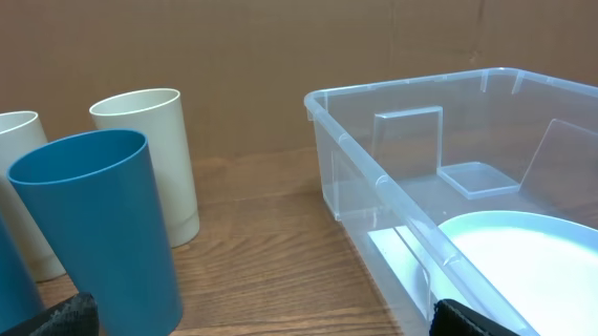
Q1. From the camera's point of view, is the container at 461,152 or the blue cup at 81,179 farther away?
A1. the container

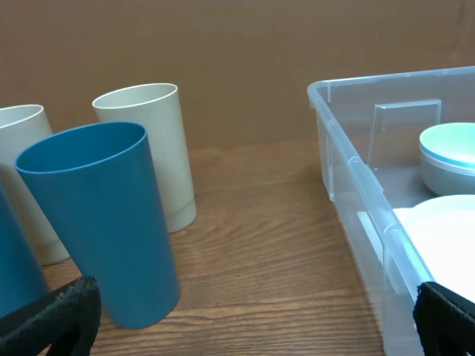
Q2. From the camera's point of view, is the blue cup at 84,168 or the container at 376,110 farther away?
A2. the container

